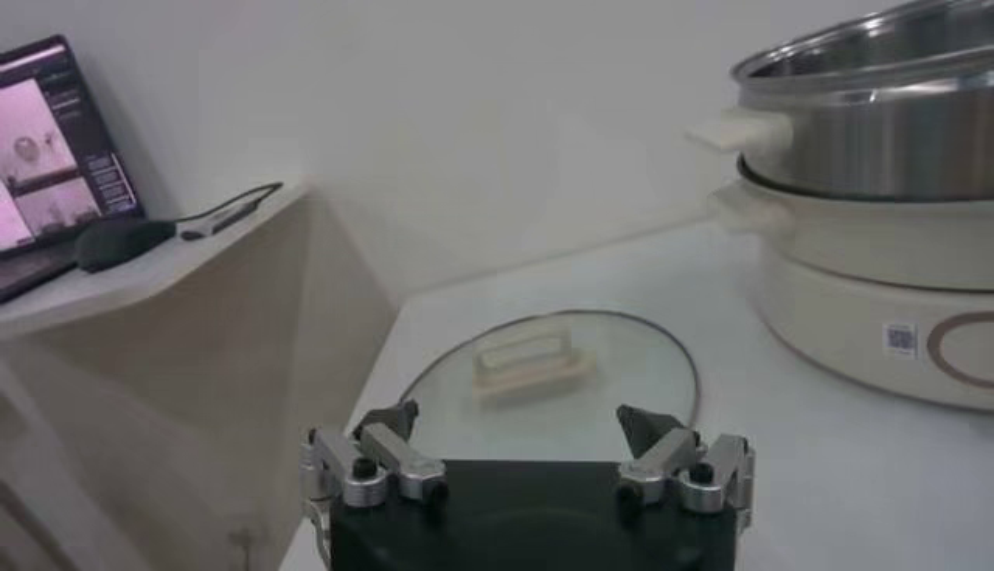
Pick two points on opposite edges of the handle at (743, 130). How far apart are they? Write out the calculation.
True size ≈ 7.4 cm
Endpoints: (688, 128), (792, 132)
Size in the image = √((792 − 688)² + (132 − 128)²) = 104 px
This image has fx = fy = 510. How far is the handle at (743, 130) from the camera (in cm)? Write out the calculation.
Depth = focal length × true size ÷ size in the image = 510 × 7.4 ÷ 104 = 36.3 cm
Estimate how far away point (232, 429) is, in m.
0.907
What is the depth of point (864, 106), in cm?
27.3
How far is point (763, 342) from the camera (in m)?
0.440
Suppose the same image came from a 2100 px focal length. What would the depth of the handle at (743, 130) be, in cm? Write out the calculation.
Depth = focal length × true size ÷ size in the image = 2100 × 7.4 ÷ 104 = 149.4 cm
